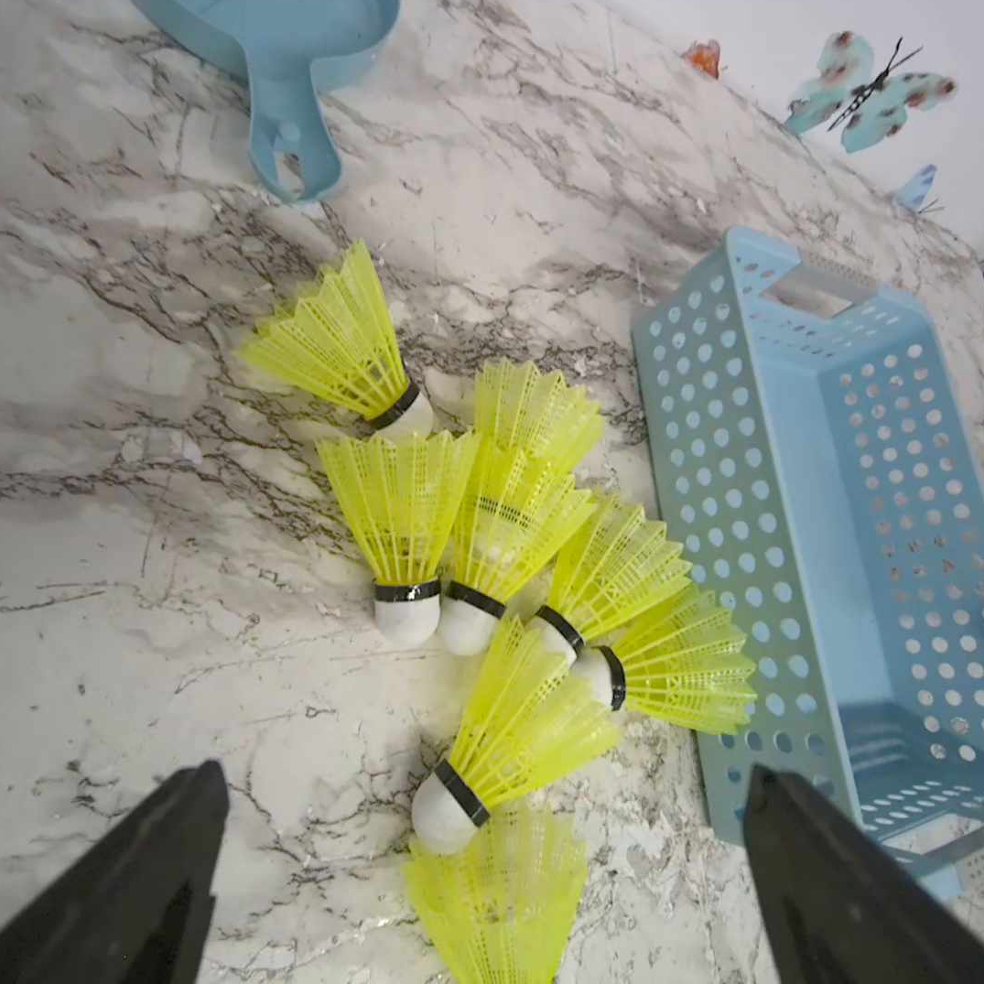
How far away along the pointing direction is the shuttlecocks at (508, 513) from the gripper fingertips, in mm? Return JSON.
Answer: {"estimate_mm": 155}
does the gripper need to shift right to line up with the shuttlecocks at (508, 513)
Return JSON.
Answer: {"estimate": true}
